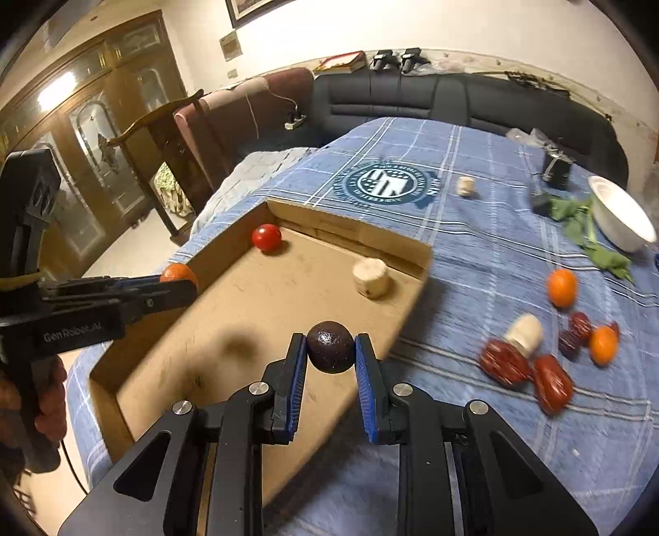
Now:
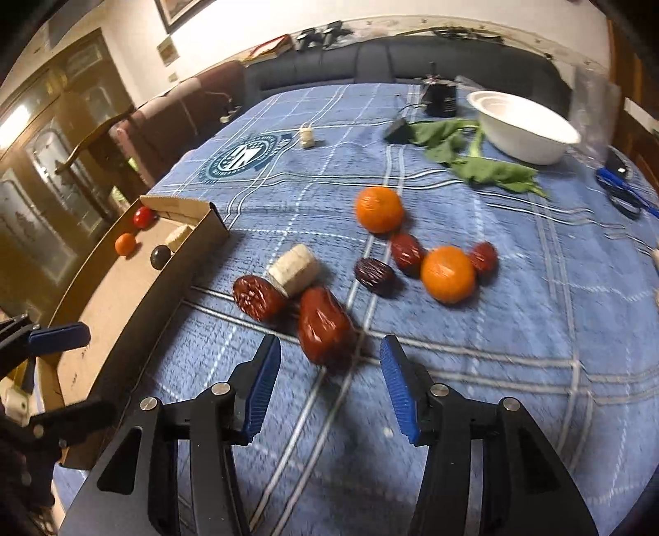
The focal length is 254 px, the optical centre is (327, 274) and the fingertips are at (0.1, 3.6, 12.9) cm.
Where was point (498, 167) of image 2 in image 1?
[612, 257]
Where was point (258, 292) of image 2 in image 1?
[512, 358]
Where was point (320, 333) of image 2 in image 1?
[560, 392]
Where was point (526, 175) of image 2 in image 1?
[624, 264]
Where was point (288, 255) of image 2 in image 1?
[525, 323]
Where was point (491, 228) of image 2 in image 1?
[615, 311]
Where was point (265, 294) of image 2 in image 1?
[518, 359]
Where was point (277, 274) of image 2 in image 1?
[523, 341]
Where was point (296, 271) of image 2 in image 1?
[535, 340]
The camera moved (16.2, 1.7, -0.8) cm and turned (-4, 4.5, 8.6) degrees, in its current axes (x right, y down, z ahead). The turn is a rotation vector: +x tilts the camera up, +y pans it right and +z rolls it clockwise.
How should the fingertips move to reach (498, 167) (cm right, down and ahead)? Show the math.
Same point in image 1: (612, 257)
Lens distortion: too large to triangulate
Estimated depth ≈ 17.8 cm
Right of the camera ≈ 15.7 cm
Down from the camera ≈ -9.9 cm
From the fingertips = (right, down, depth) − fingertips = (15.7, -9.9, 17.8) − (0.1, 3.6, 12.9) = (15.6, -13.5, 4.9) cm
If I closed now, would that point be between the fingertips? no
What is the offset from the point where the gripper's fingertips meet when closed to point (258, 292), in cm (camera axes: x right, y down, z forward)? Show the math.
Same point in image 1: (512, 358)
Lens distortion: too large to triangulate
Estimated depth ≈ 14.8 cm
Right of the camera = (x − centre x) × depth ÷ focal length = (258 − 327) × 14.8 ÷ 254 = -4.0 cm
Down from the camera = (y − centre y) × depth ÷ focal length = (292 − 274) × 14.8 ÷ 254 = 1.0 cm
From the fingertips = (right, down, depth) − fingertips = (-4.0, 1.0, 14.8) − (0.1, 3.6, 12.9) = (-4.1, -2.6, 1.9) cm
If I closed now, would that point be between the fingertips? no
